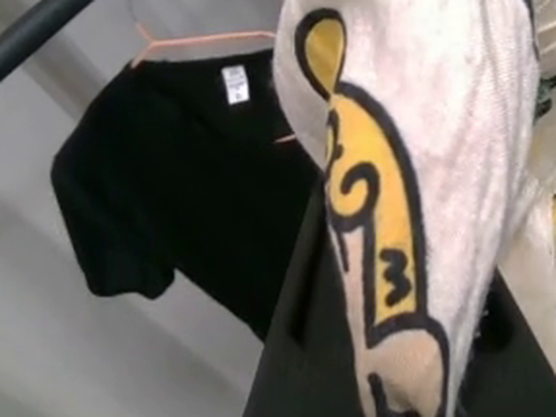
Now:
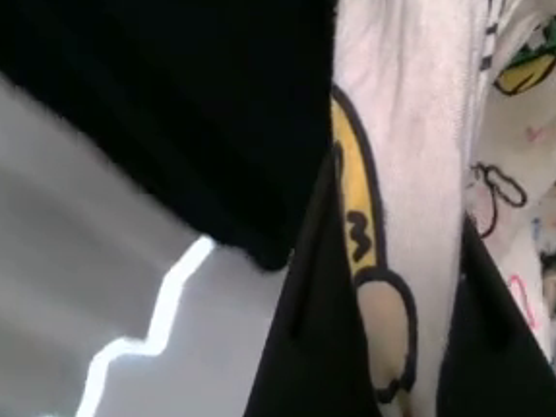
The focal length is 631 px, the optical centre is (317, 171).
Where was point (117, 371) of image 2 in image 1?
out of view
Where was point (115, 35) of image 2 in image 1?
[278, 247]
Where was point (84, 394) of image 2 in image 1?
out of view
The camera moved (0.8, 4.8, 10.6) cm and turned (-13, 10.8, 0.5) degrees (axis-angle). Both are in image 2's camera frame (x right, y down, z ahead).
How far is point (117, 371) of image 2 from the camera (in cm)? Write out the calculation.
Match in image 1: out of view, so can't triangulate
Estimated depth ≈ 112.2 cm
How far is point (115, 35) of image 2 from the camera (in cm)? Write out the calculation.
Match in image 1: (278, 247)
Lens distortion: small
Without the rotation = (278, 247) rotated by (13, -10.8, -0.5) degrees = (155, 104)
Shift in y = 104 - 35 = 69 px
Pixels from centre = 104 - 171 = -67 px
Depth = (focal length × move down - pixels from centre × move ahead) / shift = (631 × 4.8 - (-67) × 10.6) / 69 = (3028.8 - (-710.2)) / 69 = 3739 / 69 = 54.2 cm
